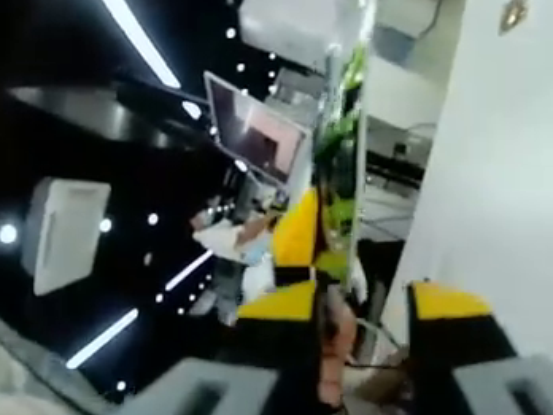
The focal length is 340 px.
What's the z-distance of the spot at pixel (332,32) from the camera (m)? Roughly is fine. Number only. 3.91
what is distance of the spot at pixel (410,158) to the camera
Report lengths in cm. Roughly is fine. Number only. 213
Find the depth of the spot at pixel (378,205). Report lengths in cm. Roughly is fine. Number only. 187
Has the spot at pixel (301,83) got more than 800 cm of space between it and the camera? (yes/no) No
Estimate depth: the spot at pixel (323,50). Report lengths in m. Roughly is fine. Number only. 4.17
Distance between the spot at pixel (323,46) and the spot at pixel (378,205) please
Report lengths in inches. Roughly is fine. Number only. 123
